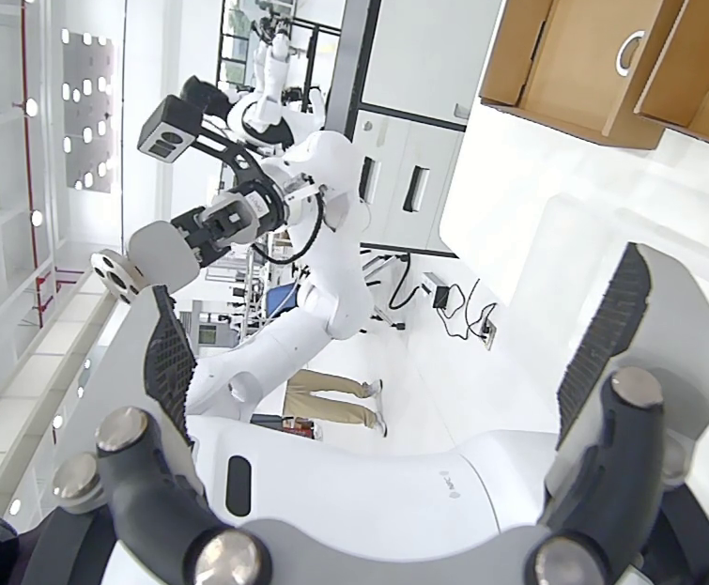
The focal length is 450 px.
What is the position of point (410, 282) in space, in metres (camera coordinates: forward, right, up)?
(2.997, 0.340, 0.060)

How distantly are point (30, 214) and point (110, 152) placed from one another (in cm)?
113.9

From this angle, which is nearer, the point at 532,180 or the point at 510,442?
the point at 510,442

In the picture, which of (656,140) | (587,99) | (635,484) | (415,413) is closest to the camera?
(635,484)

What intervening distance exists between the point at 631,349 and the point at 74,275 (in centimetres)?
694.4

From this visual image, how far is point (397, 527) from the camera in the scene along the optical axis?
44.4 centimetres

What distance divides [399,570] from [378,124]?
1022 mm

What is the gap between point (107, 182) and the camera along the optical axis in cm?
571.1

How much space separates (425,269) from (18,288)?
4835 mm

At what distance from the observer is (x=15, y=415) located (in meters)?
4.93

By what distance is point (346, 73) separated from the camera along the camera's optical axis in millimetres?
1049

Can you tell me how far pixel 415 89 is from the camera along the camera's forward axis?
1.00 m

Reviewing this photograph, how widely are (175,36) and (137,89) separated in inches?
29.95

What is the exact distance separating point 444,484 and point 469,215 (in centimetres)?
50.6

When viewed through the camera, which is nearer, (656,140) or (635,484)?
(635,484)

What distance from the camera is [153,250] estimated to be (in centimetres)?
39.1

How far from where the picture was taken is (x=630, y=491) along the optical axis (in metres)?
0.06

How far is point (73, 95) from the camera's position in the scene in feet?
17.23

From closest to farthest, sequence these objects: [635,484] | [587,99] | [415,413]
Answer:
[635,484]
[587,99]
[415,413]

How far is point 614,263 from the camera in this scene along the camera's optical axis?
1.583 ft

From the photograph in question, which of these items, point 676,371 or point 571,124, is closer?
point 676,371

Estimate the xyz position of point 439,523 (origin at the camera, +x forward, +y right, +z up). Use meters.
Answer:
(0.455, 0.081, -0.233)

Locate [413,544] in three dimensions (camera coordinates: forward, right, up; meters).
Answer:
(0.435, 0.053, -0.240)
